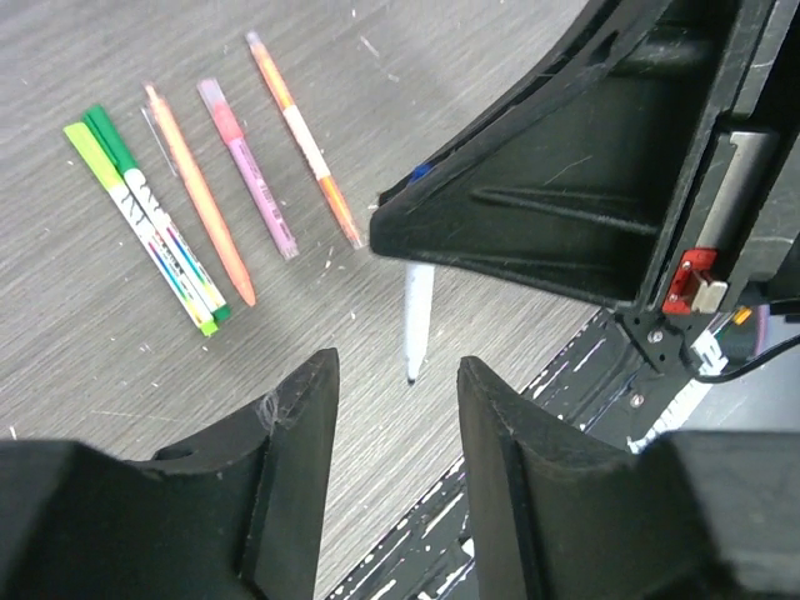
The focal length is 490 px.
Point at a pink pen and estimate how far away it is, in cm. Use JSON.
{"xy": [209, 90], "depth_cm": 29.9}
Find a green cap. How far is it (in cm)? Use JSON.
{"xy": [95, 118], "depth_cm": 27.5}
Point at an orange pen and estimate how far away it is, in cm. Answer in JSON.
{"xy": [195, 184], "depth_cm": 29.2}
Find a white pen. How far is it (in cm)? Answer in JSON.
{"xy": [418, 274], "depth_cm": 16.2}
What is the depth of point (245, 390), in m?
0.30
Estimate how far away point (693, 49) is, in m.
0.10
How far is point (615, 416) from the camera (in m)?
0.39
